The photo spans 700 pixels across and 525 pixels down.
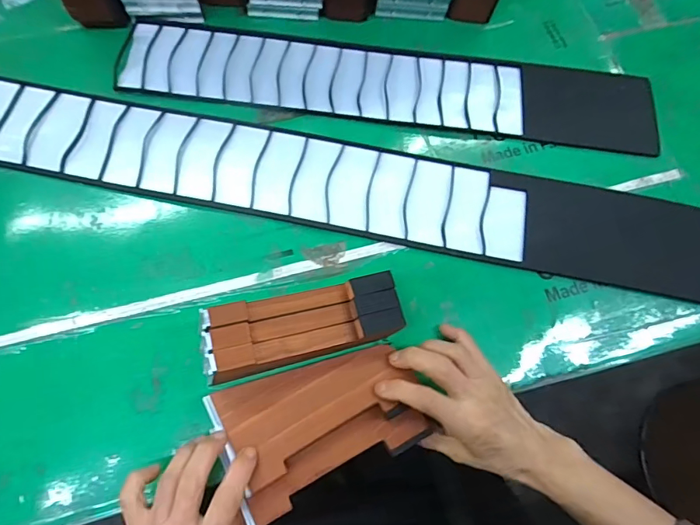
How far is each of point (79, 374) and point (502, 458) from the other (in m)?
0.34

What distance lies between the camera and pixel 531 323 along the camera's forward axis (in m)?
0.41

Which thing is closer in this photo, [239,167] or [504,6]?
[239,167]

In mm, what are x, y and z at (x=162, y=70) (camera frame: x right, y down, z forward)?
(-196, -201, 446)

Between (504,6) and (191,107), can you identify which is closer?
(191,107)

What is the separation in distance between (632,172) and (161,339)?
484mm

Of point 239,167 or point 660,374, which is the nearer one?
point 239,167

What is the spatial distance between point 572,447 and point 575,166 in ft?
0.88

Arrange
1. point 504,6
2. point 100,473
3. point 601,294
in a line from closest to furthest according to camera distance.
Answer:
point 100,473 → point 601,294 → point 504,6

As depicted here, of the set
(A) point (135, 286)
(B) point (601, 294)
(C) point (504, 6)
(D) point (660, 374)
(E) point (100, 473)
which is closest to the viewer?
(E) point (100, 473)

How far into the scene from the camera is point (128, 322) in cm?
36.9

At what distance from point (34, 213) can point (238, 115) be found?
0.704 ft

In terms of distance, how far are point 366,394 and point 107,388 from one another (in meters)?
0.21

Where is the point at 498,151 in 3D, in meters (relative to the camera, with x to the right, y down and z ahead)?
(0.150, -0.114, 0.461)

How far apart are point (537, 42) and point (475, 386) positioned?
1.328 feet

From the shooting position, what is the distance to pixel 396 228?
0.42 meters

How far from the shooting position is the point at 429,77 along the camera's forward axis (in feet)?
1.57

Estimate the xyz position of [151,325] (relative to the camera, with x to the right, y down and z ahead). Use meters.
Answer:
(-0.173, 0.054, 0.370)

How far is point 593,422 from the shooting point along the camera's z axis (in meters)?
1.05

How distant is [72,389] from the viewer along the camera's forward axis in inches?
13.63

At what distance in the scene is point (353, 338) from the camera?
13.51 inches

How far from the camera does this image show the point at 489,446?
1.093ft

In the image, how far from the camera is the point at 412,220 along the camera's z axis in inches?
16.72
